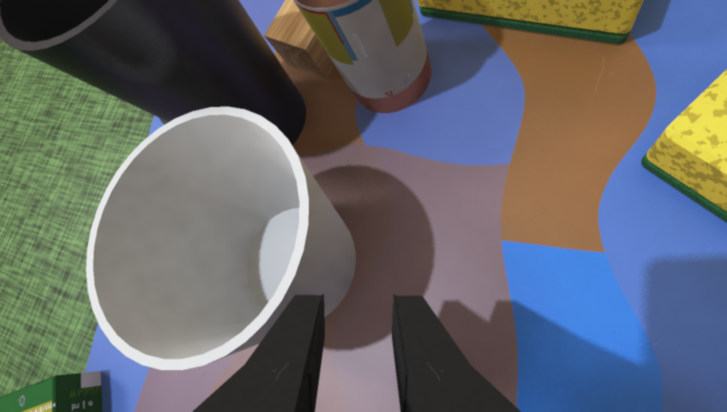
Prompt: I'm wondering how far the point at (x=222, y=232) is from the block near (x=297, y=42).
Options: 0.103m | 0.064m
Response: 0.103m

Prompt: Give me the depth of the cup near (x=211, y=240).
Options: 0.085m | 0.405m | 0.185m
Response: 0.185m

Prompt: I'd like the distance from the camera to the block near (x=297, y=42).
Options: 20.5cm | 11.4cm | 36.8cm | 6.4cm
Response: 20.5cm

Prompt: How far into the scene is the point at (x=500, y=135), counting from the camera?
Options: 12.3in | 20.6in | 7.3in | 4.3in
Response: 7.3in

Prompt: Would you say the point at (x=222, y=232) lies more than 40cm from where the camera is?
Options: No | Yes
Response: No

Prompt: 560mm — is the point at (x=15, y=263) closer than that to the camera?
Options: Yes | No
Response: Yes

